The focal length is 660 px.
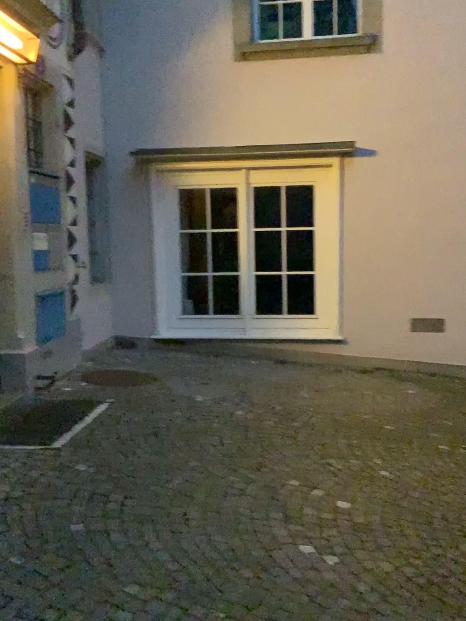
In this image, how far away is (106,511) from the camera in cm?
319

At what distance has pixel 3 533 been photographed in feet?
9.66

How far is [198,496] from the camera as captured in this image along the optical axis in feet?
11.2

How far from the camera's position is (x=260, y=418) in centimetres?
474

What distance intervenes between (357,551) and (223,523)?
0.63m

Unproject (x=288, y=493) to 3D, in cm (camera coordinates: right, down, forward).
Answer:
(30, 98, 353)

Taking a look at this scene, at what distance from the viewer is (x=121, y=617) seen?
2.42 m

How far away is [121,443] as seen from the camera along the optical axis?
4.08 meters

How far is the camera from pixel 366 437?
177 inches

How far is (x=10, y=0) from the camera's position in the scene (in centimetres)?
436

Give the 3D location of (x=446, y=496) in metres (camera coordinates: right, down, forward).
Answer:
(1.18, 1.03, 3.64)

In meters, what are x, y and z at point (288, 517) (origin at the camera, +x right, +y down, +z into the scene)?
(0.28, 1.02, 3.25)

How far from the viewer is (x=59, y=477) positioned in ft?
11.6
